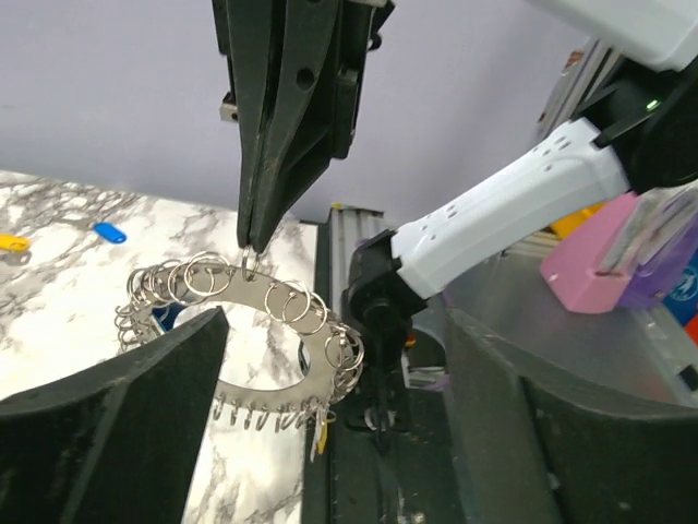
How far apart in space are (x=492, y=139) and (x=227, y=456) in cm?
56.5

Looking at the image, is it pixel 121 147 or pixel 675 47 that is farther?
pixel 121 147

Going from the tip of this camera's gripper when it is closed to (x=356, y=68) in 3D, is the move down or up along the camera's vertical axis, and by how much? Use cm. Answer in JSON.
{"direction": "up", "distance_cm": 12.0}

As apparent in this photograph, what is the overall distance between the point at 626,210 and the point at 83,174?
80.9 cm

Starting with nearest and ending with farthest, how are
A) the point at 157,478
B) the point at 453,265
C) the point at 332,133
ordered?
1. the point at 157,478
2. the point at 332,133
3. the point at 453,265

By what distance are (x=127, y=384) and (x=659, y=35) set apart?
13.45 inches

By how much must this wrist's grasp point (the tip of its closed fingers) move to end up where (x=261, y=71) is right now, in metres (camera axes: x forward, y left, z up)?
(0.036, 0.033, 0.104)

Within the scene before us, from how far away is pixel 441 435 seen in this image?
446mm

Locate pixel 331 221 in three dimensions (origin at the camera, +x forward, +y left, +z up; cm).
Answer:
(71.0, 3.5, 7.6)

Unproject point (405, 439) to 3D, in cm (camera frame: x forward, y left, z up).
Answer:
(43.3, -5.4, -17.5)

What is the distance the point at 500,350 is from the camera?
0.342ft

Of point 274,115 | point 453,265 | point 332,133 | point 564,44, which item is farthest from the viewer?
point 564,44

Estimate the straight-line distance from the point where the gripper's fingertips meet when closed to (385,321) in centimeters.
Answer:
26.4

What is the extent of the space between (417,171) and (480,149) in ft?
0.34

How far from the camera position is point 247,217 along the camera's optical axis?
0.652 ft

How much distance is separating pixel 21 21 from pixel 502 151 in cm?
67.6

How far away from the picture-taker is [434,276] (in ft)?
1.28

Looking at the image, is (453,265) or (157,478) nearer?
(157,478)

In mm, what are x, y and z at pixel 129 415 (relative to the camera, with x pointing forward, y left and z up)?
(87, 46, -31)

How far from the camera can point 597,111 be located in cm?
32.8

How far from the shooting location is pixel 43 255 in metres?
0.50

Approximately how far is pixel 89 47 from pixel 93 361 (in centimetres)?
41.1

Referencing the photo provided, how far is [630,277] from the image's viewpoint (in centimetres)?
65.2

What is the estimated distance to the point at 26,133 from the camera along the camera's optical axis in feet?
2.02

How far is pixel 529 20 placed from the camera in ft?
1.81

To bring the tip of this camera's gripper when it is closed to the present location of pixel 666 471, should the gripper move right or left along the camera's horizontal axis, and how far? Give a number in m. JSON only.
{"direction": "right", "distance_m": 0.044}
